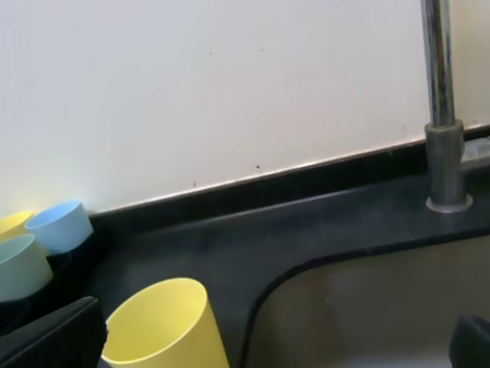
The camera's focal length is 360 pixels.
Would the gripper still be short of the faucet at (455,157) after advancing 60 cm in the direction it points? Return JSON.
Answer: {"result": false}
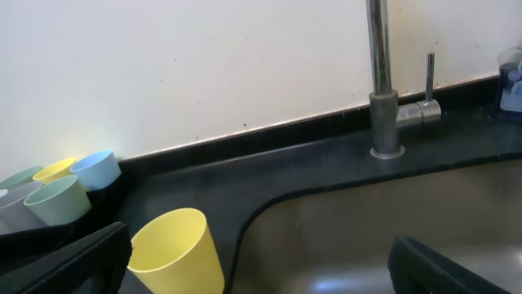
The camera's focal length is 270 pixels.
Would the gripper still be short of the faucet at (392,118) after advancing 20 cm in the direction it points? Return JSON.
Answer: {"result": true}
